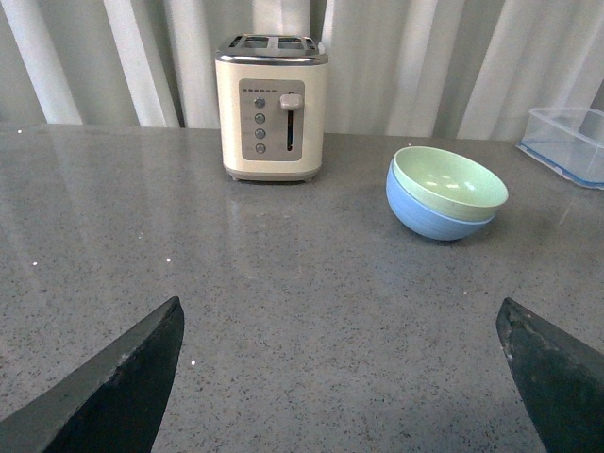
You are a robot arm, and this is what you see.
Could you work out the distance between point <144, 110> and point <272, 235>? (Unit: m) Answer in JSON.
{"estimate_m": 0.492}

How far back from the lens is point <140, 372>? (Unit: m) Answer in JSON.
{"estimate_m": 0.077}

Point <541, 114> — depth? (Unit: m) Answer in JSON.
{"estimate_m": 0.716}

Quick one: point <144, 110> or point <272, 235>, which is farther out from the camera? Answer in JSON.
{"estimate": "point <144, 110>"}

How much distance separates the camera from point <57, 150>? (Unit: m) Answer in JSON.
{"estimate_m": 0.678}

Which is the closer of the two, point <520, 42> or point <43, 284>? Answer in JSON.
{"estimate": "point <43, 284>"}

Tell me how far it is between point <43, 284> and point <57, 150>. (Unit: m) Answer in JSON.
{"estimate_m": 0.409}

